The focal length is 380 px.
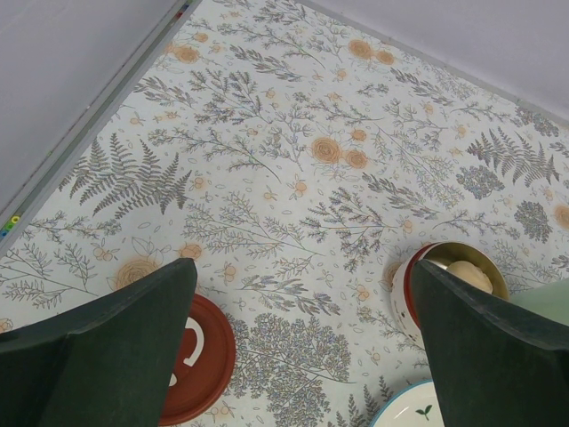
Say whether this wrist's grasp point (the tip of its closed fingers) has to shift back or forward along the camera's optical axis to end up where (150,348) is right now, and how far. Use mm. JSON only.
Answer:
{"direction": "back", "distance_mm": 40}

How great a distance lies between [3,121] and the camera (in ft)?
1.246

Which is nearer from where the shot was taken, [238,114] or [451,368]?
[451,368]

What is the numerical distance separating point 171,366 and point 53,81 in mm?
408

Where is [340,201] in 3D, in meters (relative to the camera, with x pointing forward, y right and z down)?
(0.457, 0.068, -0.014)

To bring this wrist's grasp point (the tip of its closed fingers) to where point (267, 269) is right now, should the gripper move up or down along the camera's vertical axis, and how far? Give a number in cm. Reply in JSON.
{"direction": "down", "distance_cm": 3.8}

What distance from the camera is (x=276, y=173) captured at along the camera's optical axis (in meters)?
0.457

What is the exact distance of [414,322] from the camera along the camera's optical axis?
37.2cm

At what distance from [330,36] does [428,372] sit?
480mm

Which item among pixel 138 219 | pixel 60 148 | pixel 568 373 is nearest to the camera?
pixel 568 373

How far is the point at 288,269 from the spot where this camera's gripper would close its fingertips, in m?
0.264

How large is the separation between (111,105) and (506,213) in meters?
0.519

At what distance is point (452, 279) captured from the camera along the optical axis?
11.3 centimetres

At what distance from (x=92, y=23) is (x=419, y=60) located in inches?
17.90

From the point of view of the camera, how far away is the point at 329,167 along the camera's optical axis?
47.5 cm

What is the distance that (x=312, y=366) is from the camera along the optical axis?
373mm

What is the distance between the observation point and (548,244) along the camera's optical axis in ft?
1.603

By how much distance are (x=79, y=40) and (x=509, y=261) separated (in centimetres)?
56.9

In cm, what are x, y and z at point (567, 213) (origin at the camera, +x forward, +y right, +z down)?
(51.8, 40.6, -0.1)

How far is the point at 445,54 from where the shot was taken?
60.9 centimetres

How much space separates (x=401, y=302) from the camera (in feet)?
1.244

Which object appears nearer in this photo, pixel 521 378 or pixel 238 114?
pixel 521 378

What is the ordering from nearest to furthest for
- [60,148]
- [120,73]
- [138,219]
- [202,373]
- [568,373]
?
[568,373] < [202,373] < [138,219] < [60,148] < [120,73]

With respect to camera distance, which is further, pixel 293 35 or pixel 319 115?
pixel 293 35

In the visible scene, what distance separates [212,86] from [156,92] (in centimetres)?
6.9

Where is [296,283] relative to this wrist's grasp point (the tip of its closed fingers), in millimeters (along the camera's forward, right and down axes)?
(257, 6, 54)

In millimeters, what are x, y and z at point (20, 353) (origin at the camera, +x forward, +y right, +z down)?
(63, -42, 22)
